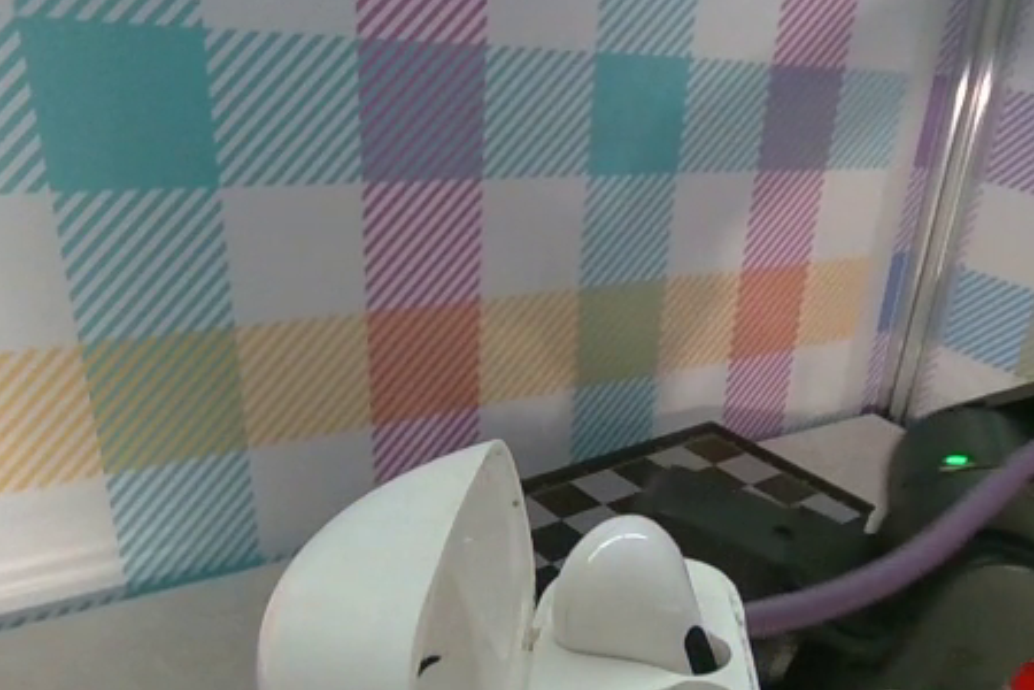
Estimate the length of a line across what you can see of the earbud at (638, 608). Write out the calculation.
Actual size ~ 1.2 cm
Endpoints: (628, 657), (656, 525)
Size in the image = sqrt((656 - 628)**2 + (657 - 525)**2) = 135 px
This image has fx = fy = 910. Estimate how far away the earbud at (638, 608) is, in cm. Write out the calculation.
Depth = focal length * actual size / size in the image = 910 * 1.2 / 135 = 8.1 cm
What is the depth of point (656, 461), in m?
0.739
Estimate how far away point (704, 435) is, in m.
0.794
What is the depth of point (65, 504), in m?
0.560
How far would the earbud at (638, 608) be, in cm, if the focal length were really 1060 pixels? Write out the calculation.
Depth = focal length * actual size / size in the image = 1060 * 1.2 / 135 = 9.4 cm
